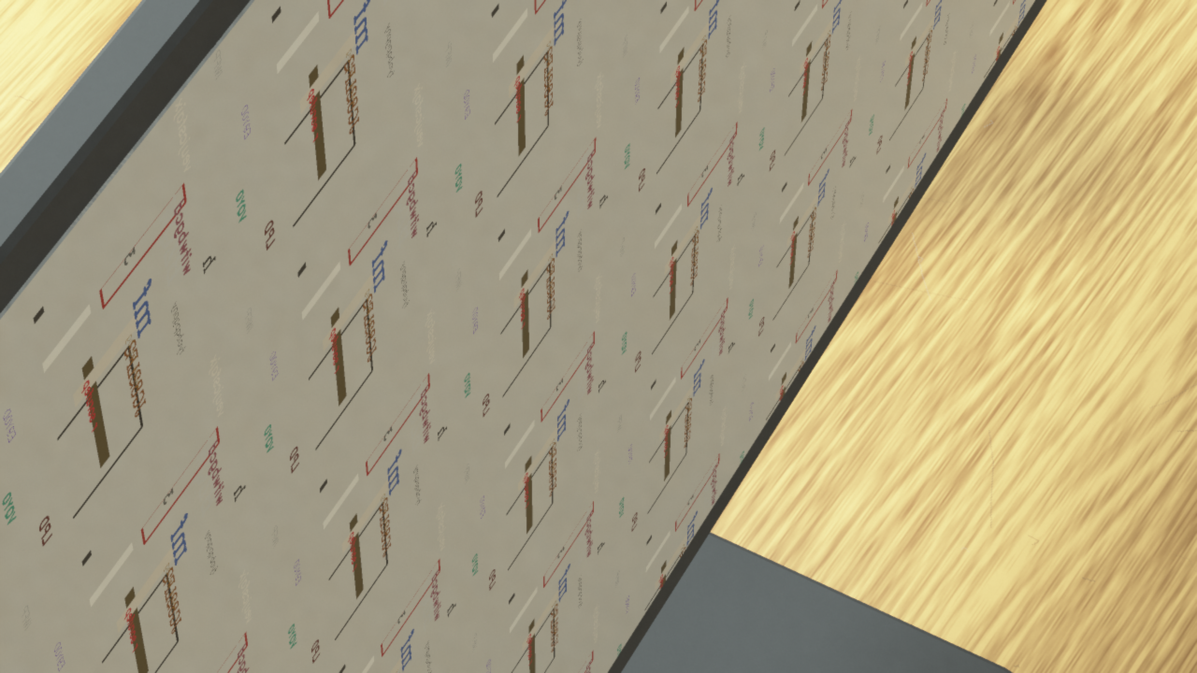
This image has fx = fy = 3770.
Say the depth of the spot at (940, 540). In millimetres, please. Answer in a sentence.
The camera is separated from the spot at (940, 540) by 961 millimetres.
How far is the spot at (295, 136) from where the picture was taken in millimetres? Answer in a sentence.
Relative to the camera, the spot at (295, 136) sits at a depth of 525 millimetres.
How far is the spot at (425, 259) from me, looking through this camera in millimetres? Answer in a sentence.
The spot at (425, 259) has a depth from the camera of 594 millimetres.
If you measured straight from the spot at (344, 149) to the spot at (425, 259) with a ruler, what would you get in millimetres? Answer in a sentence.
In the real scene, the spot at (344, 149) and the spot at (425, 259) are separated by 53 millimetres, point to point.
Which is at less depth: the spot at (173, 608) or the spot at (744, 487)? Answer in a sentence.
In the comparison between the spot at (173, 608) and the spot at (744, 487), the closer to the camera is the spot at (173, 608).
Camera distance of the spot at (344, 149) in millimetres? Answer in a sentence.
The scene depth at the spot at (344, 149) is 544 millimetres.
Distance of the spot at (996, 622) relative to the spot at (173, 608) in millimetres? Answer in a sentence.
Taking depth into account, the spot at (173, 608) and the spot at (996, 622) are 424 millimetres apart.
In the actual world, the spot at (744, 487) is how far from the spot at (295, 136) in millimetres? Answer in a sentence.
A straight line from the spot at (744, 487) to the spot at (295, 136) would be 457 millimetres long.
